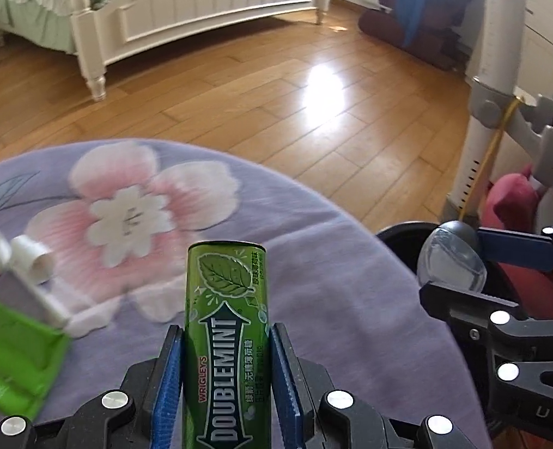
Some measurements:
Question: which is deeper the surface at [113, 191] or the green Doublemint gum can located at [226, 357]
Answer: surface at [113, 191]

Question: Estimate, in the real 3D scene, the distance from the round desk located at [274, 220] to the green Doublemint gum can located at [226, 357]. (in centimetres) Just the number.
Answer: 13.7

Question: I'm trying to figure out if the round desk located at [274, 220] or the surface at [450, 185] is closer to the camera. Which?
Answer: round desk located at [274, 220]

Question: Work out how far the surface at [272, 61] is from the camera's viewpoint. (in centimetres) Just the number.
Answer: 168.0

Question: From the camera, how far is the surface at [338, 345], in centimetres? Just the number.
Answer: 18.2

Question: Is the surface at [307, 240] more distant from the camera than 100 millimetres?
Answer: yes

